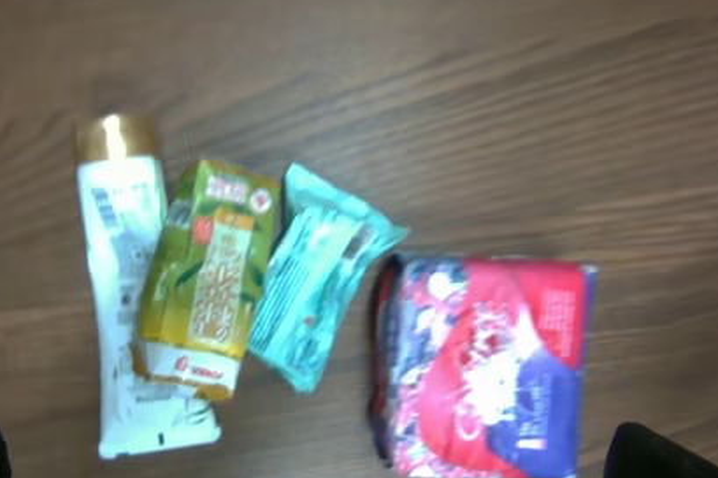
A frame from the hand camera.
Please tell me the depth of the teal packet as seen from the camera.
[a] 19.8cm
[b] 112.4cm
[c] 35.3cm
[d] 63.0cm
[c] 35.3cm
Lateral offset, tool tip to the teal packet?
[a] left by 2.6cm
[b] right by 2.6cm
[b] right by 2.6cm
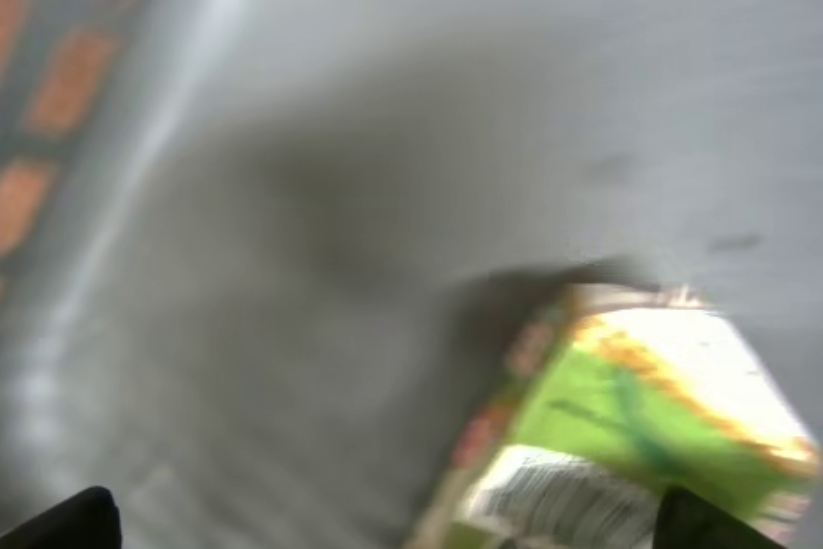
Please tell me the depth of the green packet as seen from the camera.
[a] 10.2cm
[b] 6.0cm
[a] 10.2cm
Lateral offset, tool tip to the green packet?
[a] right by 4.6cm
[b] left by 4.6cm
[a] right by 4.6cm
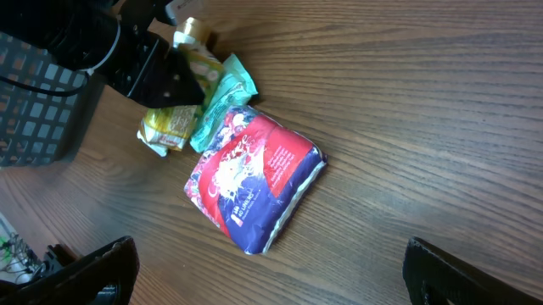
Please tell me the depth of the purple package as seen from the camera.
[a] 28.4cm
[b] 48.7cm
[a] 28.4cm
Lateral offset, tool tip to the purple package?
left by 1.0cm
